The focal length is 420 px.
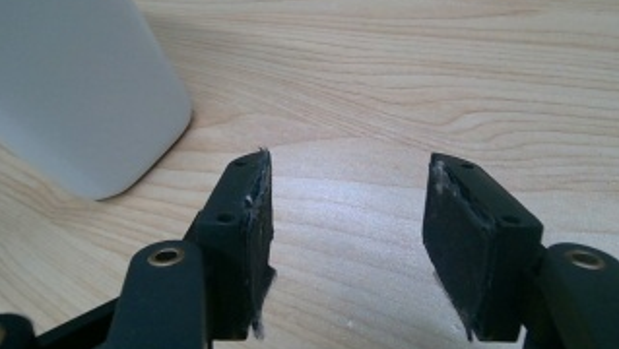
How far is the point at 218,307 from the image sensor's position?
0.078m

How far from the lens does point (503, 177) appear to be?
0.153 metres

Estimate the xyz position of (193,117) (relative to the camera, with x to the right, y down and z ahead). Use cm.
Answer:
(-5.8, -2.9, 21.2)

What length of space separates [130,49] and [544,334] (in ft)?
0.533

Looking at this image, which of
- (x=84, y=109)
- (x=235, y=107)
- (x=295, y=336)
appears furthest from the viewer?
(x=235, y=107)

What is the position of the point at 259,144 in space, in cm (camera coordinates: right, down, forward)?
(-2.3, -1.4, 19.1)

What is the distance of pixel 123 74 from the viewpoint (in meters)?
0.166

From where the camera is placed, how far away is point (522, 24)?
195mm

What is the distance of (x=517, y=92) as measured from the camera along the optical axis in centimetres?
17.3

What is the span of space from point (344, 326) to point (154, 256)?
0.084 metres

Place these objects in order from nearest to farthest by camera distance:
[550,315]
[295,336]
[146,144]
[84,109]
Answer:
[550,315]
[295,336]
[84,109]
[146,144]

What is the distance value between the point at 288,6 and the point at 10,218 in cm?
18.2

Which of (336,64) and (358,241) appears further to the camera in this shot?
(336,64)

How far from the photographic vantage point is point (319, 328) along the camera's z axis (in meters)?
0.139

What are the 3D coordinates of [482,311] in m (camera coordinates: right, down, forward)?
(0.032, 0.025, 0.078)

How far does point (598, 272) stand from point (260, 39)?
205 millimetres

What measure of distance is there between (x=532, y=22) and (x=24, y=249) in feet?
0.832

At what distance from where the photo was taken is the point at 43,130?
0.507ft

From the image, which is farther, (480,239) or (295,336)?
(295,336)

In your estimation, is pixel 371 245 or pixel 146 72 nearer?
pixel 371 245

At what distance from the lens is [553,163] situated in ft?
0.497

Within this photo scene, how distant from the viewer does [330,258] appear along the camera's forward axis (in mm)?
152

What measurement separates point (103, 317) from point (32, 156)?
125 millimetres
